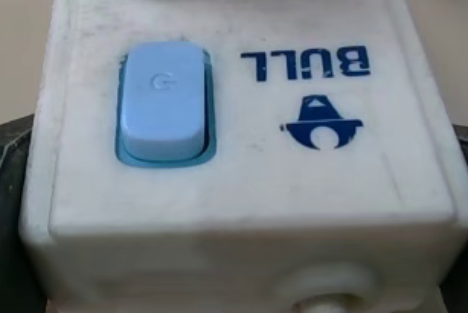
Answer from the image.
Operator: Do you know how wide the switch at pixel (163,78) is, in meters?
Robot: 0.011m
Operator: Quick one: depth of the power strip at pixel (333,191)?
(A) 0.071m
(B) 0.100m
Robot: A
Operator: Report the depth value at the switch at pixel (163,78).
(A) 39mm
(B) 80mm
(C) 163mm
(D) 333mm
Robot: B
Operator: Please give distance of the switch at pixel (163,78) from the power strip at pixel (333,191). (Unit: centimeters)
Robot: 2.6cm
